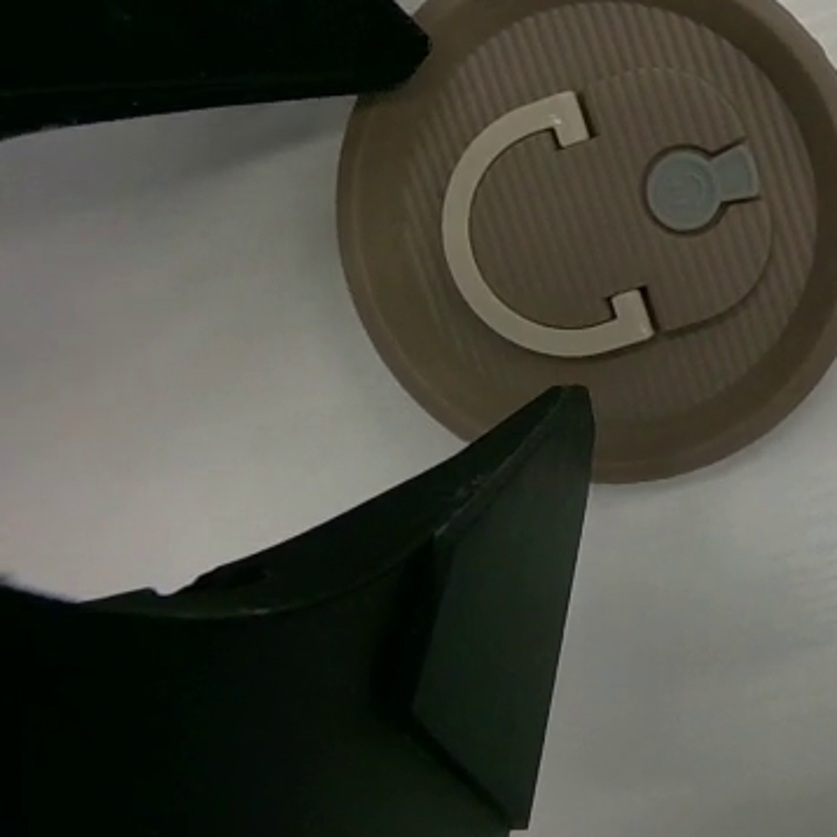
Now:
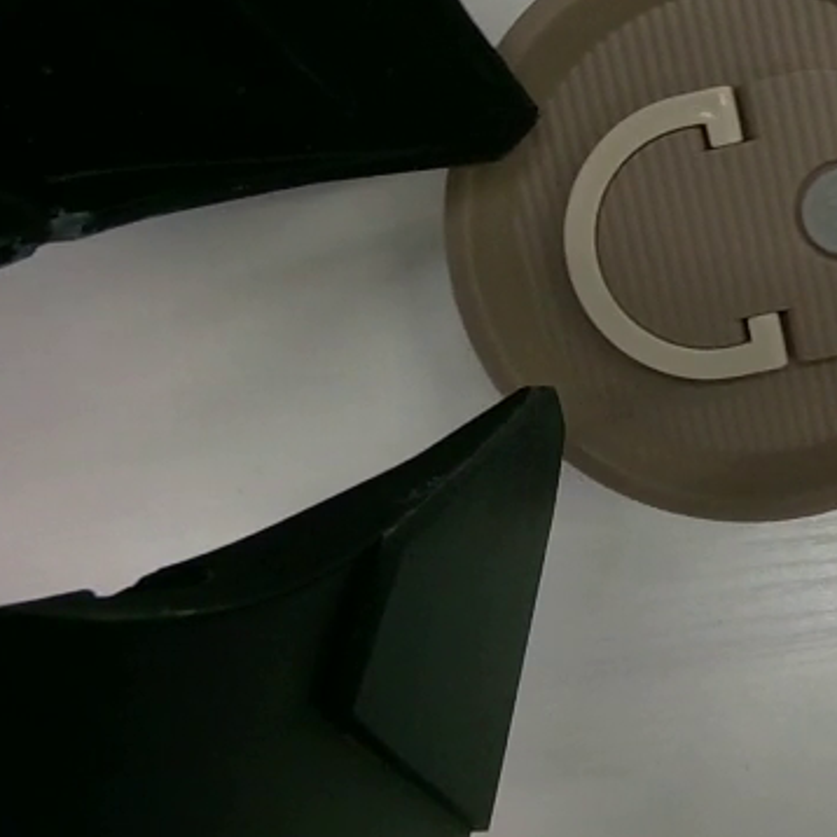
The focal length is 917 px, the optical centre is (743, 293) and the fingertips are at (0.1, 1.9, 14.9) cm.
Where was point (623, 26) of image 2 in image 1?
[478, 48]
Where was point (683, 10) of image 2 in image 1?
[529, 28]
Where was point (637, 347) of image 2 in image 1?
[516, 332]
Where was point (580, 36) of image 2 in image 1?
[444, 60]
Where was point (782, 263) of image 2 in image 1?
[635, 243]
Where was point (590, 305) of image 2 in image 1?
[471, 297]
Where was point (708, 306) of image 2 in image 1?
[574, 289]
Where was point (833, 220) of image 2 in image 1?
[675, 200]
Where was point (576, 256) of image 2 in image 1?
[454, 253]
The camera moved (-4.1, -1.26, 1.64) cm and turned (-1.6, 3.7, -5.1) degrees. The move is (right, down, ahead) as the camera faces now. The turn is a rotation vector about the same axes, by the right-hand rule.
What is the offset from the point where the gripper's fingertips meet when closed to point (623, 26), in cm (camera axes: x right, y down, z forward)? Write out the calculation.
Match in image 1: (478, 48)
Lens distortion: small
Without the rotation = (478, 48) rotated by (1.6, -3.7, 5.1) degrees = (435, -11)
Parallax in x = 435 - 623 = -188 px
Pixels from centre = 435 - 743 = -308 px
Depth = (focal length * move right - pixels from centre * move ahead) / parallax = (917 * (-4.1) - (-308) * 1.64) / (-188) = (-3759.7 - (-505.12)) / (-188) = -3254.58 / (-188) = 17.3 cm
Right of the camera = (x - centre x) * depth / focal length = (623 - 743) * 17.3 / 917 = -2.3 cm
Down from the camera = (y - centre y) * depth / focal length = (26 - 293) * 17.3 / 917 = -5.0 cm
From the fingertips = (right, down, depth) - fingertips = (-2.3, -5.0, 17.3) - (0.1, 1.9, 14.9) = (-2.4, -6.9, 2.4) cm
Would the fingertips close on that exact spot? no
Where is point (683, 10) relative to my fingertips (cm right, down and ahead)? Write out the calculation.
Match in image 1: (529, 28)
Lens distortion: small
Without the rotation = (529, 28) rotated by (1.6, -3.7, 5.1) degrees = (490, -26)
Parallax in x = 490 - 683 = -193 px
Pixels from centre = 490 - 743 = -253 px
Depth = (focal length * move right - pixels from centre * move ahead) / parallax = (917 * (-4.1) - (-253) * 1.64) / (-193) = (-3759.7 - (-414.92)) / (-193) = -3344.78 / (-193) = 17.3 cm
Right of the camera = (x - centre x) * depth / focal length = (683 - 743) * 17.3 / 917 = -1.1 cm
Down from the camera = (y - centre y) * depth / focal length = (10 - 293) * 17.3 / 917 = -5.3 cm
From the fingertips = (right, down, depth) - fingertips = (-1.1, -5.3, 17.3) - (0.1, 1.9, 14.9) = (-1.2, -7.2, 2.4) cm
Would the fingertips close on that exact spot? no
